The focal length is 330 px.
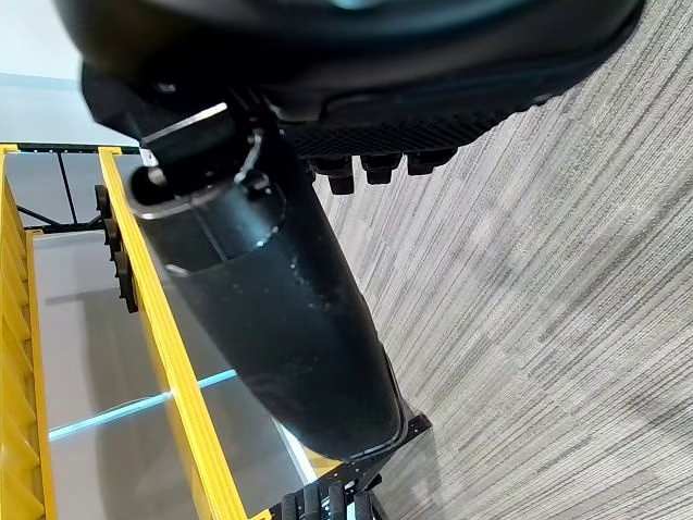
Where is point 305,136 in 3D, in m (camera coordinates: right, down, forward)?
(-0.009, -0.025, 0.068)

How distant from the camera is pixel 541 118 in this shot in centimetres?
62.2

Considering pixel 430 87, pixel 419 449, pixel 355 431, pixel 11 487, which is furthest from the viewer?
pixel 419 449

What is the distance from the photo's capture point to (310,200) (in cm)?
6.6

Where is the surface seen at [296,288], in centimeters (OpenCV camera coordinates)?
(-1.0, 0.6, 6.5)

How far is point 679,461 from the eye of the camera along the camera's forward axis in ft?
1.715

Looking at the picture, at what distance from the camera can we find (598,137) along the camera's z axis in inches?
22.11

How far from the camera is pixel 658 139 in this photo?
0.506 m

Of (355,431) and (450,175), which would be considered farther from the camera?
(450,175)

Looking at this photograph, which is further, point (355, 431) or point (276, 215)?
point (355, 431)

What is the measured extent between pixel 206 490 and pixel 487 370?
0.673 meters

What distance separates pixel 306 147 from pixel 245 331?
0.041m

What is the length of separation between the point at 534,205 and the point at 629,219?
0.149 metres

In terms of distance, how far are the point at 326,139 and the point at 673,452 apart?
791 mm

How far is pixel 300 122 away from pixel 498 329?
786mm

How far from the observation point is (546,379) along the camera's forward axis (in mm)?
677

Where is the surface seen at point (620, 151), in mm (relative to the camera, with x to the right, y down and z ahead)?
(445, -176, 543)

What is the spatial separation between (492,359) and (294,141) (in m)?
0.818

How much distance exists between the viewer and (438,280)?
2.774 feet

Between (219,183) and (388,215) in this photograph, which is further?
(388,215)

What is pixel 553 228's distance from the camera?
63.2cm

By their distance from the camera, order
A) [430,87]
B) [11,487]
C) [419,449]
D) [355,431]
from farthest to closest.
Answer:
1. [419,449]
2. [11,487]
3. [355,431]
4. [430,87]

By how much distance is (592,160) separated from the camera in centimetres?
57.3
